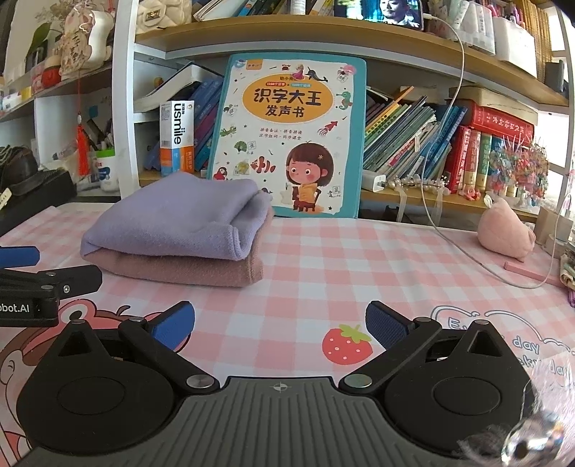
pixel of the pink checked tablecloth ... (359, 259)
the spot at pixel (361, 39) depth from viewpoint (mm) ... 364
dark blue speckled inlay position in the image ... not visible
